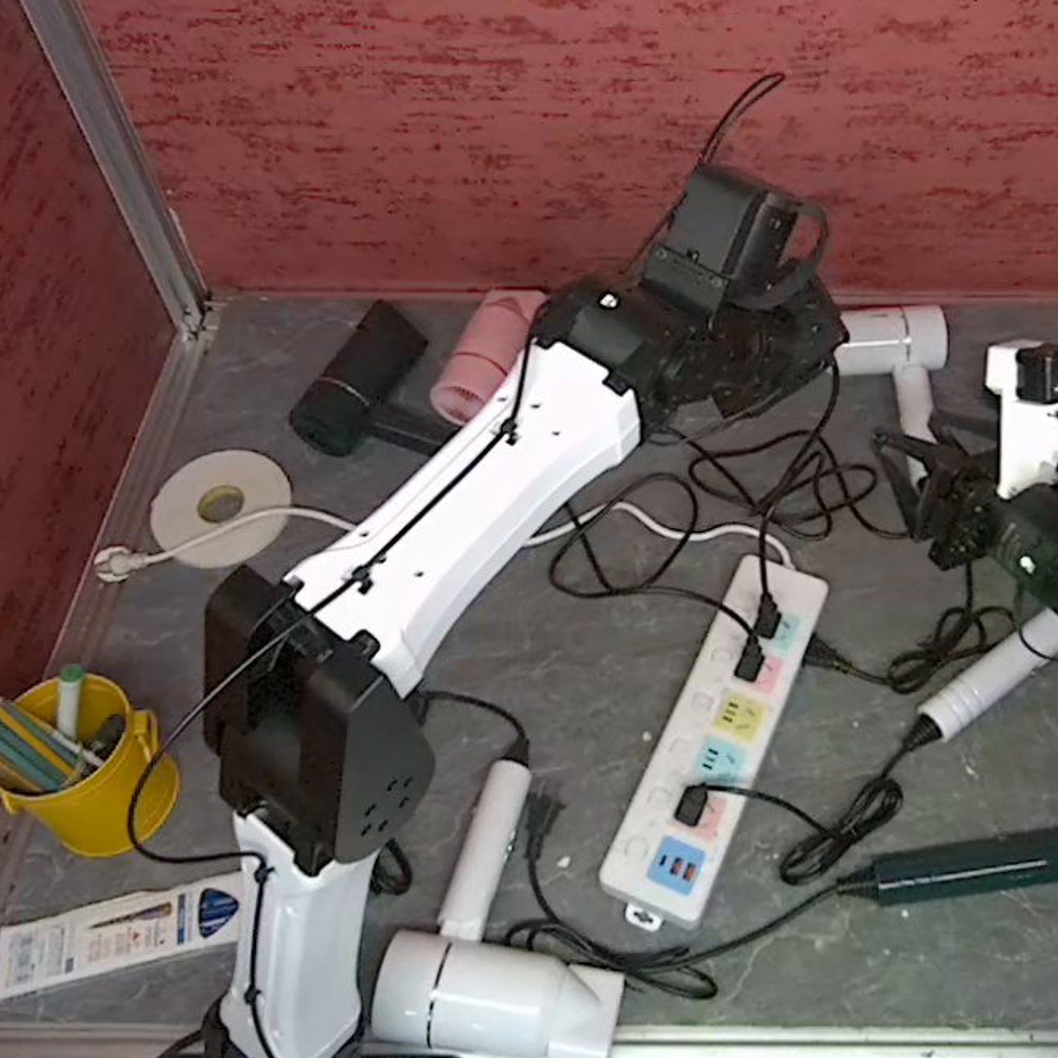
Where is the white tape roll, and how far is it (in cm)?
(202, 489), 107.2 cm
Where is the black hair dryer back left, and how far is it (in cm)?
(339, 406), 107.4 cm
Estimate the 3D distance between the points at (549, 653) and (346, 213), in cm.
51.3
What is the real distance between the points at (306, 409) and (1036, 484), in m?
0.681
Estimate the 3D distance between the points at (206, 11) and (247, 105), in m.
0.100
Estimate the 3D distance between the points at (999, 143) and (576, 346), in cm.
67.0
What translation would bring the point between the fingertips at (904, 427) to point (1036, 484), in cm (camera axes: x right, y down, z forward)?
6.3, 3.3, -8.9
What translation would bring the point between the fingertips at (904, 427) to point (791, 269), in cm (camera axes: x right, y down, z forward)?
-8.2, -10.1, -5.4
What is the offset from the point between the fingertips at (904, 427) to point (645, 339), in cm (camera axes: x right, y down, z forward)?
-16.9, -4.7, -20.4
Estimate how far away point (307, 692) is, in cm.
47.6
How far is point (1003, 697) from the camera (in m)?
0.924
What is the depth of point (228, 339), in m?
1.210
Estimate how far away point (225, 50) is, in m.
1.036
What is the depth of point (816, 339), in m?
0.727
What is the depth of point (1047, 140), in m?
1.099
